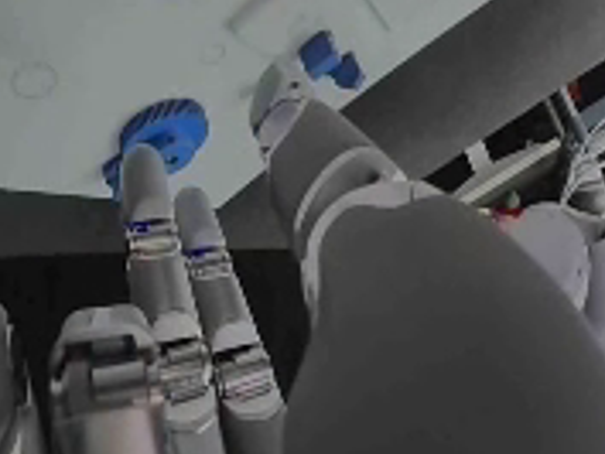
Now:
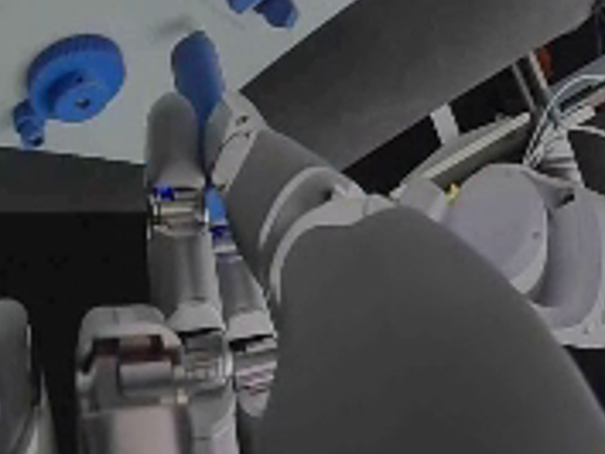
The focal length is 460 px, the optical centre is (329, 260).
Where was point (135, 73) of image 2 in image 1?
[216, 130]
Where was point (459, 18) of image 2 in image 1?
[499, 65]
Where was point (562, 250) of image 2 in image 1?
[602, 283]
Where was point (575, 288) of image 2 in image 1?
out of view
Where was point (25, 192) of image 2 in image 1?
[101, 236]
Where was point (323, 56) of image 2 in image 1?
[376, 106]
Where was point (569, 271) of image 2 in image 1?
out of view
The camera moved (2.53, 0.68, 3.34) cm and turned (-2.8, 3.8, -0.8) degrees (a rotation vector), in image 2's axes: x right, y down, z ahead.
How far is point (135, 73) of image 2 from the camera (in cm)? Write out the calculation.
Match in image 1: (216, 130)
Lens distortion: too large to triangulate
Depth ≈ 28.1 cm
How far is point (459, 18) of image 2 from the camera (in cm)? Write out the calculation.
Match in image 1: (499, 65)
Lens distortion: too large to triangulate
Depth ≈ 44.8 cm
